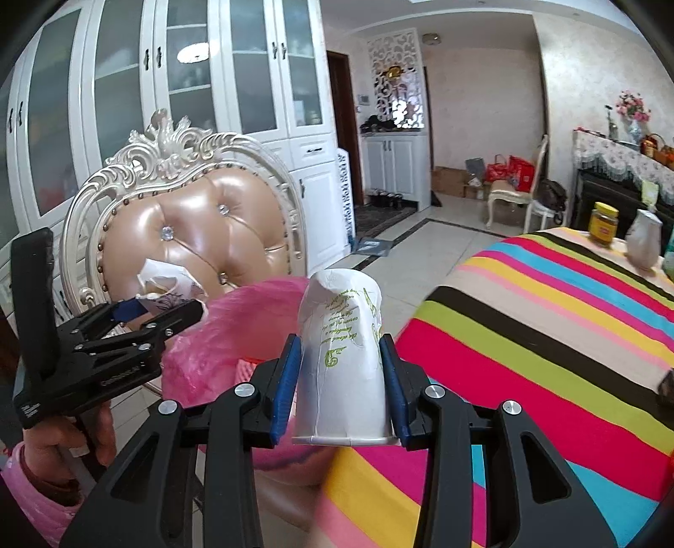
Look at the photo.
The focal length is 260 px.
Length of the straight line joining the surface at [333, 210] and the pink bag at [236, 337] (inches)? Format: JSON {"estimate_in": 66.3}
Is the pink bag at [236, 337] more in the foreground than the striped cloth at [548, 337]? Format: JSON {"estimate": false}
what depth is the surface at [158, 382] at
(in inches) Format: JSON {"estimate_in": 12.9}
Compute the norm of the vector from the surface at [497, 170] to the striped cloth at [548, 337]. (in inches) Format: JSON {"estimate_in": 132.8}
